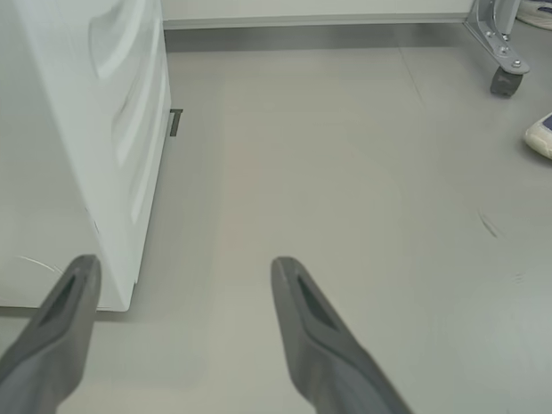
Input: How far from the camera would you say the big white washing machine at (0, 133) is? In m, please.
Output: Roughly 0.276 m from the viewpoint.
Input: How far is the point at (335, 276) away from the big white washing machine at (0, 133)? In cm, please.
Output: 42.4 cm or so.
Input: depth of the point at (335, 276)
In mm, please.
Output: Around 577 mm.
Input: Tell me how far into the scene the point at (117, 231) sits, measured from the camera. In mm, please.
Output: That's 425 mm.
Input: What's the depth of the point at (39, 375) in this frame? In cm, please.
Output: About 6.3 cm from the camera.
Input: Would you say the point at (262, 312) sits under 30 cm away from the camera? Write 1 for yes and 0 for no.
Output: 0
